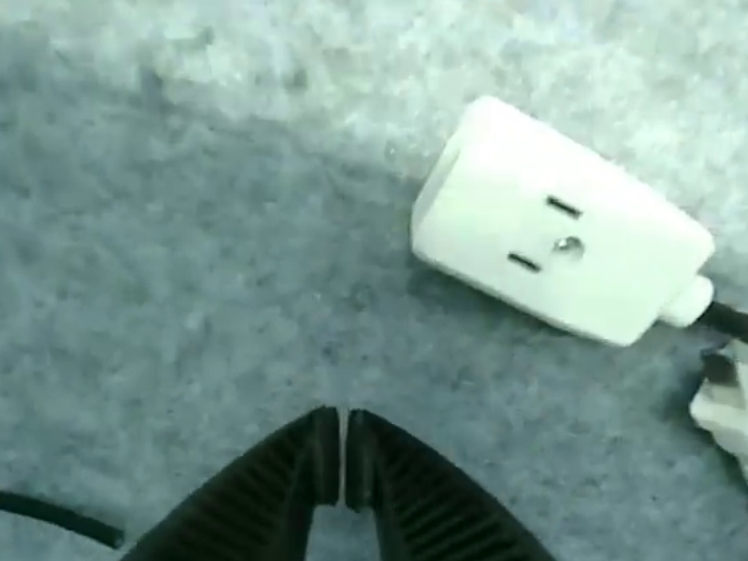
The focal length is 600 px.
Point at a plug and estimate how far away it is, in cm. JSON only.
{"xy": [522, 214], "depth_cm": 11.6}
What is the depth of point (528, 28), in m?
0.115
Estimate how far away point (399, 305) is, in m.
0.141
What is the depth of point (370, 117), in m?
0.123
